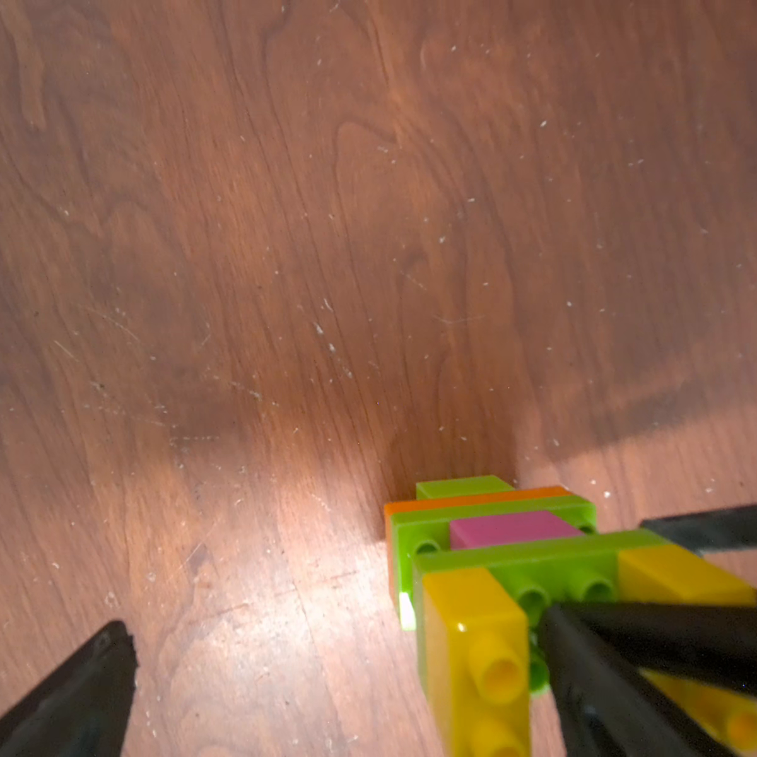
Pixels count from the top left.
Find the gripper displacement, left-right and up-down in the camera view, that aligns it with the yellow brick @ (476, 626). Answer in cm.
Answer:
Right by 2.3 centimeters; up by 2.0 centimeters.
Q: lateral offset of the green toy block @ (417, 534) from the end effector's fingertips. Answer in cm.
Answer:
Right by 2.2 centimeters.
